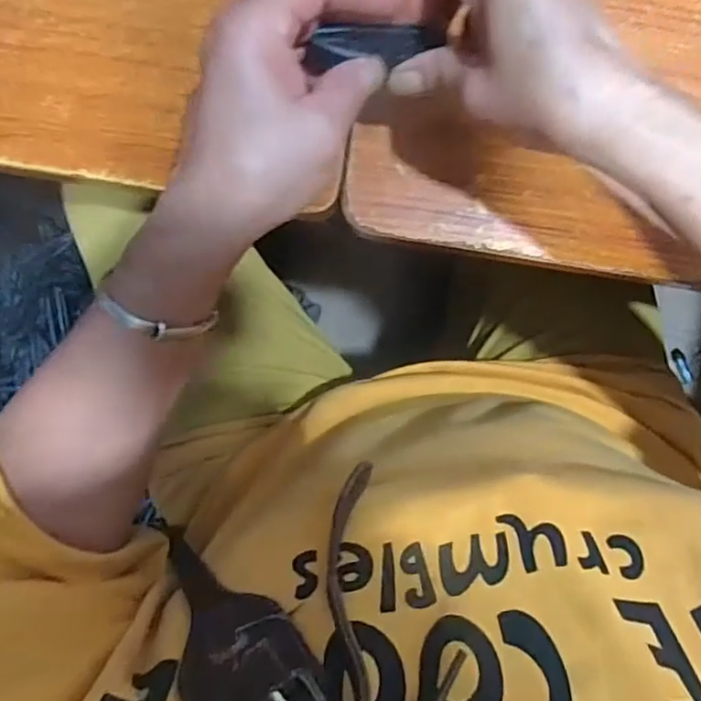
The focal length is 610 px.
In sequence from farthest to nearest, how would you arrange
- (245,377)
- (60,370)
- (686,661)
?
(245,377)
(60,370)
(686,661)

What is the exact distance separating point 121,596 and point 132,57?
30.0 cm

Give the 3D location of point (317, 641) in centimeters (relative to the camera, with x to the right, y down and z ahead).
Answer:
(-1.1, 10.3, 22.5)

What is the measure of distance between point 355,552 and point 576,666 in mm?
90

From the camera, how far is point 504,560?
9.15 inches

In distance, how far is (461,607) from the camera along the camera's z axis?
0.23 m

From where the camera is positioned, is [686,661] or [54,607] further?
[54,607]

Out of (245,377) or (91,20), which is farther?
(245,377)

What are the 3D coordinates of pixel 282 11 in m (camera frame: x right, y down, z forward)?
(-0.027, -0.139, 0.244)

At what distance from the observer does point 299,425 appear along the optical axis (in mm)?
424

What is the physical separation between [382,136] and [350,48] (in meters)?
0.08

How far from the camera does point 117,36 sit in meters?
0.36

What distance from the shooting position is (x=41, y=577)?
0.29 meters

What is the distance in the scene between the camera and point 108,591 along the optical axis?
311mm

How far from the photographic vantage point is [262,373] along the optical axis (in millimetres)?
485

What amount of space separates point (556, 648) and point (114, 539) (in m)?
0.21

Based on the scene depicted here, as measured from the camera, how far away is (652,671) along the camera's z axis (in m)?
0.18

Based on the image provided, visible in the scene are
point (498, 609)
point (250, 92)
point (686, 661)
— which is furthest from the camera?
point (250, 92)

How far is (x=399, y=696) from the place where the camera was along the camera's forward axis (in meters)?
0.20

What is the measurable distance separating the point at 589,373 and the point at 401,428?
17.9 centimetres

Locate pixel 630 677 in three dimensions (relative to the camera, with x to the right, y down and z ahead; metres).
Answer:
(0.085, 0.098, 0.185)

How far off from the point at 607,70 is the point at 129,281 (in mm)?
215
